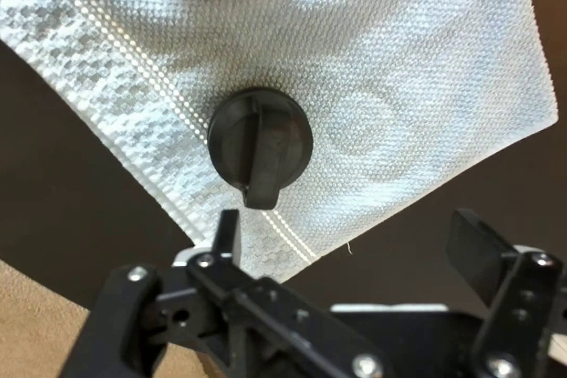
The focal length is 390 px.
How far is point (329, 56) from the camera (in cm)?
29.6
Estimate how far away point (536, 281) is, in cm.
10.1
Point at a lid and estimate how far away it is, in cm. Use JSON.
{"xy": [283, 142], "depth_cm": 25.7}
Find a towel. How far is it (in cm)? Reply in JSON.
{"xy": [383, 142], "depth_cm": 33.4}
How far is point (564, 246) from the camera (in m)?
0.425
